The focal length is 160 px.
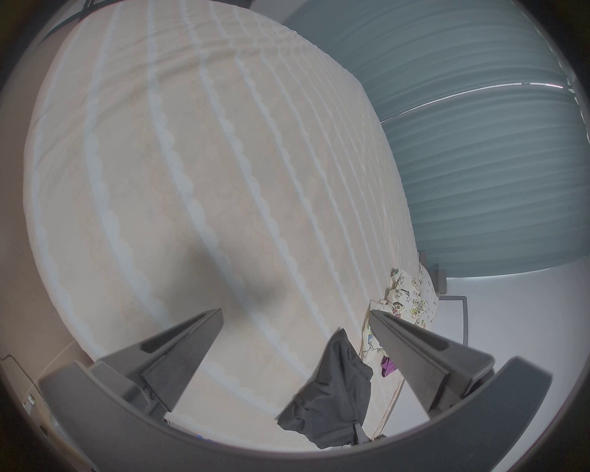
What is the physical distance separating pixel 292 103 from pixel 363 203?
0.969 feet

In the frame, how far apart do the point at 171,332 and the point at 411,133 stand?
163.6cm

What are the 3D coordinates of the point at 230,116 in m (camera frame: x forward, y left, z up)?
(0.169, 0.083, 0.156)

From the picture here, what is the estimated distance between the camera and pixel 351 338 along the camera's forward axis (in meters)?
0.306

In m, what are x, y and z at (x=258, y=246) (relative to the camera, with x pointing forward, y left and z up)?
(0.183, 0.041, -0.013)

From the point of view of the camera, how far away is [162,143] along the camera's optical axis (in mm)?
117

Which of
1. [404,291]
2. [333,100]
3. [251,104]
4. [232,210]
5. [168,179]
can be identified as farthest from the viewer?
[404,291]

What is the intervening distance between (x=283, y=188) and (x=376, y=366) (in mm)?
624

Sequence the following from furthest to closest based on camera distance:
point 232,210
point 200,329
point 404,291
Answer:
point 404,291 > point 232,210 > point 200,329

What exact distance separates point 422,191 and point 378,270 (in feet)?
4.090

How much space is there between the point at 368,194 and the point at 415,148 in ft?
3.803

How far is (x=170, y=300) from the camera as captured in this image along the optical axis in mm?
114

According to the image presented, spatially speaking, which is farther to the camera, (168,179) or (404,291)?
(404,291)

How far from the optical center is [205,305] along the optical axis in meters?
0.135

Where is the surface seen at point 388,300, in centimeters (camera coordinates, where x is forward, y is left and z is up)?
(43.7, -29.9, -20.4)

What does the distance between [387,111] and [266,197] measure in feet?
4.926

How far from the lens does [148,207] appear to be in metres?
0.110

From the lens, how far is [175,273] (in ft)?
0.397

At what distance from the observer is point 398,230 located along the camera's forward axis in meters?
0.667

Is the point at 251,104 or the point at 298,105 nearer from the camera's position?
the point at 251,104

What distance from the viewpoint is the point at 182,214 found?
131mm

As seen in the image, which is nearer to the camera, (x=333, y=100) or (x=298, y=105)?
(x=298, y=105)

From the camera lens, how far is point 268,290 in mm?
186
